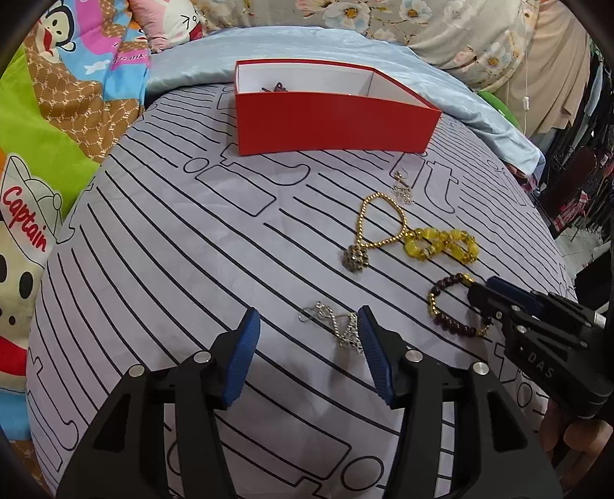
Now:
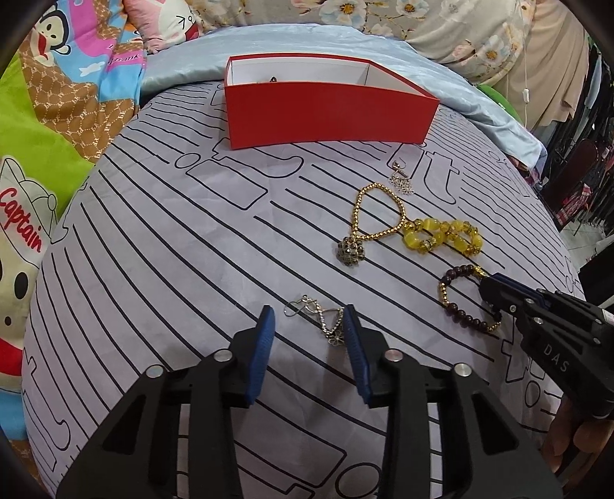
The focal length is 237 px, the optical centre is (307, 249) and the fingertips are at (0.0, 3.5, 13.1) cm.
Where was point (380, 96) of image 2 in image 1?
[384, 107]
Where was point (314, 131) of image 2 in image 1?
[319, 140]
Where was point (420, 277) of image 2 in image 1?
[419, 284]
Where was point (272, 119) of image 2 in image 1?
[280, 127]
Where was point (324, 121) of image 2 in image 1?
[329, 131]
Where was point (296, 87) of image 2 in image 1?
[303, 97]
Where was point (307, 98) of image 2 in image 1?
[315, 108]
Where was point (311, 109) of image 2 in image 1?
[318, 119]
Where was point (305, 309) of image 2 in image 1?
[317, 315]
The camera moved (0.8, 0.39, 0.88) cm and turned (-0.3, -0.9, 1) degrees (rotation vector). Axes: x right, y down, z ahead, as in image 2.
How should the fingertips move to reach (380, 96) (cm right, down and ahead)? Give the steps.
In image 1: (384, 107)
Lens distortion: too large to triangulate
Depth ≈ 18.4 cm
Right of the camera ≈ 7.0 cm
Down from the camera ≈ -14.7 cm
Offset = (right, down, depth) − fingertips = (7.0, -14.7, 18.4) − (0.0, 3.5, 13.1) = (7.0, -18.2, 5.3) cm
Between the fingers? no
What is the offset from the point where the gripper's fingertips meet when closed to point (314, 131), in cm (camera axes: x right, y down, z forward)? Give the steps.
In image 1: (319, 140)
Lens distortion: small
Without the rotation = (319, 140) rotated by (0.3, 0.9, -1) degrees = (321, 138)
Parallax in x = 321 − 314 = 7 px, too small to triangulate
Depth ≈ 21.0 cm
Right of the camera ≈ 0.7 cm
Down from the camera ≈ -11.4 cm
Offset = (right, down, depth) − fingertips = (0.7, -11.4, 21.0) − (0.0, 3.5, 13.1) = (0.7, -14.9, 7.9) cm
Between the fingers? no
